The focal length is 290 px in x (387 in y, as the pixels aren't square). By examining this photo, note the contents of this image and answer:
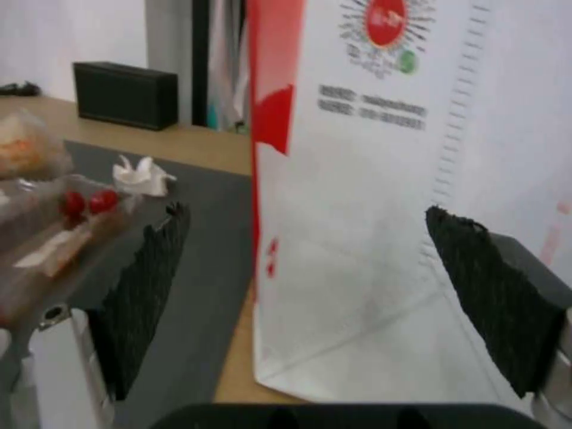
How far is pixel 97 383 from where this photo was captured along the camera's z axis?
0.243 feet

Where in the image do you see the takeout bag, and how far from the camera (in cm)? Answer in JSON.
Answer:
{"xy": [381, 196], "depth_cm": 16.6}

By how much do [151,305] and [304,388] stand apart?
14.0 centimetres

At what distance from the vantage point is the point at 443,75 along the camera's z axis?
5.79 inches

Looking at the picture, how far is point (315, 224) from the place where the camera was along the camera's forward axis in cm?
18.3

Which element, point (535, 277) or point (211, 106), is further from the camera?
point (211, 106)

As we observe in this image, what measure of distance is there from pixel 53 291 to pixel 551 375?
0.34m

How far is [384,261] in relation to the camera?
17.1 centimetres

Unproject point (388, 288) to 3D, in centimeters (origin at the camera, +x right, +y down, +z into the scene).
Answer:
(6.0, 3.3, 17.3)

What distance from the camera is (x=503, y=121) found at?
5.59 inches

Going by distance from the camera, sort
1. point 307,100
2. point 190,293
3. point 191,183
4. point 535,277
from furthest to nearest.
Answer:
point 191,183
point 190,293
point 307,100
point 535,277

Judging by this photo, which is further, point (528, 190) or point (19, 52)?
point (19, 52)

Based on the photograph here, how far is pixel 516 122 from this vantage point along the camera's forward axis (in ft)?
0.46

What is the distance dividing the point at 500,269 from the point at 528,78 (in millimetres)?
92

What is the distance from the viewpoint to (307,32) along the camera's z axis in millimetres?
166

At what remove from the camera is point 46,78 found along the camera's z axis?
82.2 cm

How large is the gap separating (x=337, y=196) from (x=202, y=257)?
0.697ft

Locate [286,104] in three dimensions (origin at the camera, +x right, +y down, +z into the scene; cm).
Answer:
(0.0, -5.1, 17.8)
